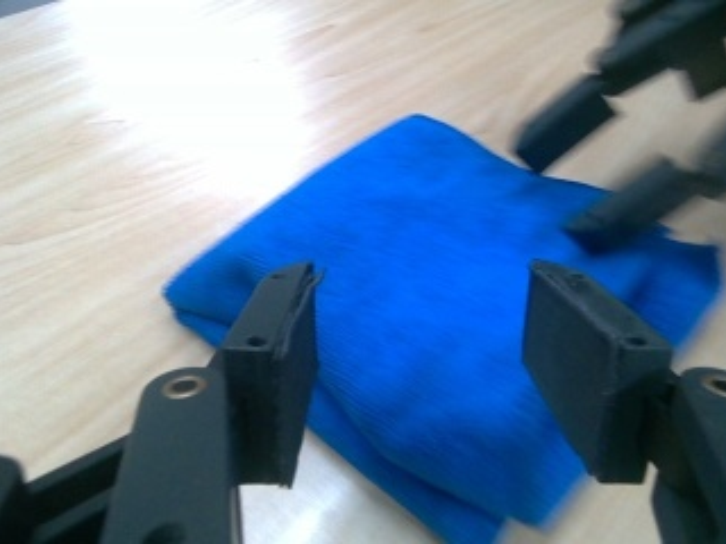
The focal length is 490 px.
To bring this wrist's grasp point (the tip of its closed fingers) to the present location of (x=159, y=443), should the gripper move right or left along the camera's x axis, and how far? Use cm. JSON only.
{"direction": "left", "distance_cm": 3.5}

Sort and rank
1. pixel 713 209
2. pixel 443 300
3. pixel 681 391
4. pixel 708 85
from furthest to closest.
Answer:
pixel 713 209 → pixel 708 85 → pixel 443 300 → pixel 681 391

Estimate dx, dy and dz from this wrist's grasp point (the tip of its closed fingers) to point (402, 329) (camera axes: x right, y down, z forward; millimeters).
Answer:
(2, 11, 46)

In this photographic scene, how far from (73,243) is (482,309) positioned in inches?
7.08

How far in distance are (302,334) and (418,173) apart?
145 millimetres

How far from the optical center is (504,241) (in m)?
0.189

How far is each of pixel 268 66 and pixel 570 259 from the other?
0.774ft

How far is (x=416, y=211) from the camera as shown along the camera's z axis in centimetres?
19.8

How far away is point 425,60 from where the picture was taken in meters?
0.329

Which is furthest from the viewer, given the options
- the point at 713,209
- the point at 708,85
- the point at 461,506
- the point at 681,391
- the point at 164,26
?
the point at 164,26

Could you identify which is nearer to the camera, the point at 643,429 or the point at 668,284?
the point at 643,429

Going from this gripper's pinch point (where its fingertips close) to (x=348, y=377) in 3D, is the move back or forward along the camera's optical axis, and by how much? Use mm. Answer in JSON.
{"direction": "forward", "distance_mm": 36}

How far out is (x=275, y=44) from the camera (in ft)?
1.122

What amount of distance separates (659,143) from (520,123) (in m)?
0.077

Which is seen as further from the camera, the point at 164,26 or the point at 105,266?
the point at 164,26

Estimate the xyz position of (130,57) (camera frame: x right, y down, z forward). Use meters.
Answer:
(-0.155, -0.144, 0.330)

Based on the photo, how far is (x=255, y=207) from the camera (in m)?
0.236

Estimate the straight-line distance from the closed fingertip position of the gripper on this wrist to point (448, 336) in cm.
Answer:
5.0

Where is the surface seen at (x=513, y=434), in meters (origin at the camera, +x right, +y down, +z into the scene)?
(0.042, 0.045, 0.136)

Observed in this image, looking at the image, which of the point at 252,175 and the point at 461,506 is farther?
the point at 252,175

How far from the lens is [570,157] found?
262mm

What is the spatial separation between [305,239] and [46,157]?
172 millimetres

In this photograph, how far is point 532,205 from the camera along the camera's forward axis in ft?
0.661

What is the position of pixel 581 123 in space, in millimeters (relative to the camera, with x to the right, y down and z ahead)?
(88, -59, 194)

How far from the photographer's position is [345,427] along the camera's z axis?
0.156 metres

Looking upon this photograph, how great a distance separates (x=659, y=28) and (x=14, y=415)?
0.265 m

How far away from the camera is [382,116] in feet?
0.938
